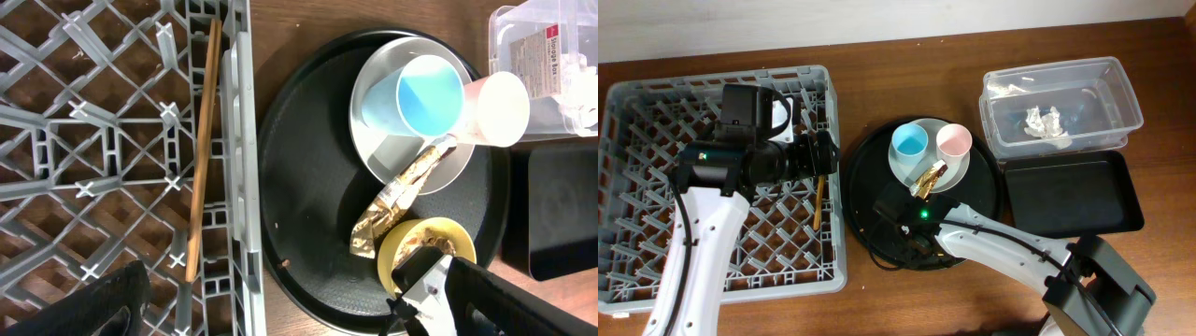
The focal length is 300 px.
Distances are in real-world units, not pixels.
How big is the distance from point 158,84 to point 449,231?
353 mm

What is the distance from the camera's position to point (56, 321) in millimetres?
61

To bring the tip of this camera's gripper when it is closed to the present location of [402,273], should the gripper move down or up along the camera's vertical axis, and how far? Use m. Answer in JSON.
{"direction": "down", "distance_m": 0.050}

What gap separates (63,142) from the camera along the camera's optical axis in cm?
25.3

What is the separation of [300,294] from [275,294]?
2.9 centimetres

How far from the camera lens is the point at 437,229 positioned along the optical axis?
0.357m

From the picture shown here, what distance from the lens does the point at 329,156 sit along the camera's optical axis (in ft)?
1.144

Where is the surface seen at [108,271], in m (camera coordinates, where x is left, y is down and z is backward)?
(0.177, 0.095, -0.277)

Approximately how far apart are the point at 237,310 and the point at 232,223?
9.7 centimetres

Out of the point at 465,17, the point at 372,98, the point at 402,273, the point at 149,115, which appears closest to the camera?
the point at 402,273

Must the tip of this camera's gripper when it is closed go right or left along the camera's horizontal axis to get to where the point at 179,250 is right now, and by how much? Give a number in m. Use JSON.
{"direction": "left", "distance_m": 0.086}

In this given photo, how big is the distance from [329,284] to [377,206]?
0.107m

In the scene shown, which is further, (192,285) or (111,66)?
(192,285)

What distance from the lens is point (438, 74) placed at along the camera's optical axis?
0.991 ft

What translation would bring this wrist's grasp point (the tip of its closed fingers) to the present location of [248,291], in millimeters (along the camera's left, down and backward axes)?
(37, 59, -133)

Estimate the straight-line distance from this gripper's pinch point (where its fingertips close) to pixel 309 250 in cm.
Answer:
25.5

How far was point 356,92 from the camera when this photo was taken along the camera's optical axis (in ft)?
1.122

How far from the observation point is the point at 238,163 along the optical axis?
9.89 inches

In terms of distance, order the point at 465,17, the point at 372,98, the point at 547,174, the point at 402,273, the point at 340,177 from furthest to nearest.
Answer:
the point at 547,174
the point at 465,17
the point at 340,177
the point at 372,98
the point at 402,273

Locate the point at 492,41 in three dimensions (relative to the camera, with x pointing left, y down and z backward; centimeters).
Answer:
(-27.1, -18.0, -42.1)

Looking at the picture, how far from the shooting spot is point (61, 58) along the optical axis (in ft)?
0.867

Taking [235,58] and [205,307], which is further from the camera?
[205,307]

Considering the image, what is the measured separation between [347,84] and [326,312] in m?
0.263

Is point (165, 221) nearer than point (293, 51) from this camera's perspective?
Yes

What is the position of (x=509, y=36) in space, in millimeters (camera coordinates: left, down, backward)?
(-282, -178, -403)

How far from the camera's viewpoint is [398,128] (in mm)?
294

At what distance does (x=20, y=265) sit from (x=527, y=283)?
61.2 cm
